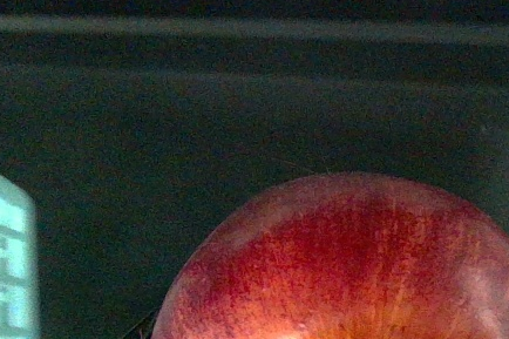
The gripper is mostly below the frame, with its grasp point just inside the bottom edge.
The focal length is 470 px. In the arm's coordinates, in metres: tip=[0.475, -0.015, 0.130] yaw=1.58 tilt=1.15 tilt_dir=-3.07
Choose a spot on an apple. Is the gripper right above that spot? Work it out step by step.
Apple: at (357, 332)
Going straight down, the gripper lands at: (346, 326)
Offset right in the image ≈ 0.002 m
Offset up in the image ≈ -0.016 m
Image right, in the arm's axes = (cos(yaw), sin(yaw)) = (cos(1.58), sin(1.58)) = (-0.009, 1.000)
Image up, in the arm's axes = (-sin(yaw), cos(yaw)) = (-1.000, -0.009)
Move = offset right * image right + offset up * image up = 0.002 * (-0.009, 1.000) + (-0.016) * (-1.000, -0.009) = (0.016, 0.002) m
New position = tip + move = (0.475, -0.015) + (0.016, 0.002) = (0.491, -0.013) m
Distance to move = sqrt(0.016^2 + 0.002^2) = 0.016 m
Lined up (within 0.02 m)? 0.016 < 0.02, so yes
